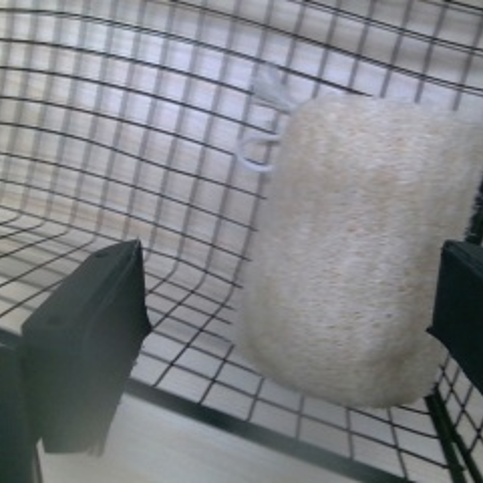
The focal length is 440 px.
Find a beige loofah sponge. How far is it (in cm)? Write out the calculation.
Position in the image: (359, 246)
Edges: (324, 399), (392, 100)
Span in the image = sqrt((392 - 324)^2 + (399 - 100)^2) = 307 px
Real span ≈ 7.8 cm
Distance from the camera = focal length * real span / span in the image = 440 * 7.8 / 307 = 11.2 cm
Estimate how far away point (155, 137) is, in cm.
18.6
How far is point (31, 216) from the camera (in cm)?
20.4
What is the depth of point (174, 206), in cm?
18.8
